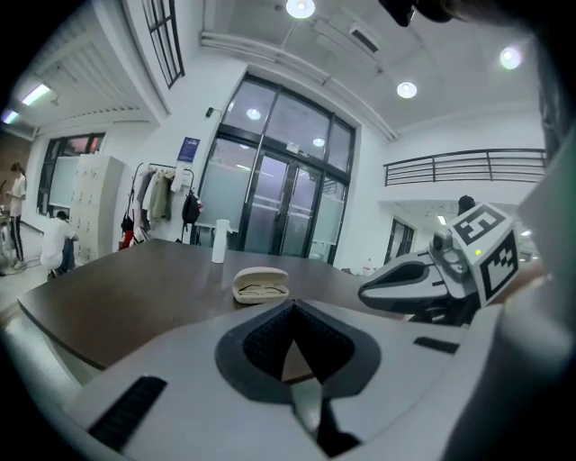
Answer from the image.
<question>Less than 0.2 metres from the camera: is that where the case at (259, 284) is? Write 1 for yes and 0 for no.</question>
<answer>0</answer>
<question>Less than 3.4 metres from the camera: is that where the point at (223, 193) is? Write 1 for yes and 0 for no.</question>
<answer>1</answer>
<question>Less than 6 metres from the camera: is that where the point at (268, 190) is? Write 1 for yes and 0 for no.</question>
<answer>1</answer>
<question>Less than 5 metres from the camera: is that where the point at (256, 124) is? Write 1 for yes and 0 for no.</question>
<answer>1</answer>
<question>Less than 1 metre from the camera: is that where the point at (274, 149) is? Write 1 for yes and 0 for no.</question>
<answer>0</answer>
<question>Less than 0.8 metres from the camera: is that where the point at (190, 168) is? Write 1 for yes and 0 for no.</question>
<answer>0</answer>
